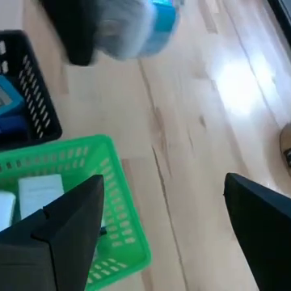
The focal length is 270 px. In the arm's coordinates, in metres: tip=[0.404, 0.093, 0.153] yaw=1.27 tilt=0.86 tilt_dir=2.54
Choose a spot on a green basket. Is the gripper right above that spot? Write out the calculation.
Green basket: at (123, 203)
Where the gripper would land: (99, 234)
Gap right in the picture ≈ 0.009 m
Gap up in the picture ≈ 0.019 m
Picture right, in the arm's axes = (cos(yaw), sin(yaw)) = (cos(1.27), sin(1.27)) = (0.296, 0.955)
Picture up, in the arm's axes = (-sin(yaw), cos(yaw)) = (-0.955, 0.296)
Move = gap right × picture right + gap up × picture up = 0.009 × (0.296, 0.955) + 0.019 × (-0.955, 0.296) = (-0.015, 0.014) m
Goal = tip + move = (0.404, 0.093) + (-0.015, 0.014) = (0.389, 0.107) m
Distance to move = √((-0.015)² + 0.014²) = 0.021 m
Lined up (within 0.02 m)? 0.021 ≥ 0.02, so no
